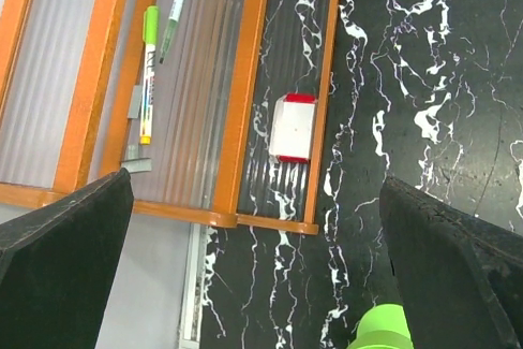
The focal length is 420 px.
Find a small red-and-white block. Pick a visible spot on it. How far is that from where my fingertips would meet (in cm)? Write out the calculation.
Where the fingertips would meet: at (252, 184), depth ≈ 14.9 cm
Small red-and-white block: at (295, 108), depth ≈ 49.5 cm
Forward = object depth − fingertip depth = 49.5 − 14.9 = 34.6 cm
Right of the fingertips ≈ 4.6 cm
Down from the fingertips ≈ -4.4 cm
Straight-line distance = √(forward² + right² + down²) = √(34.6² + 4.6² + (-4.4)²) = 35.2 cm
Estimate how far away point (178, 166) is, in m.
0.389
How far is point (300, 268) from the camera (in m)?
0.479
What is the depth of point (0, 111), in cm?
28.6
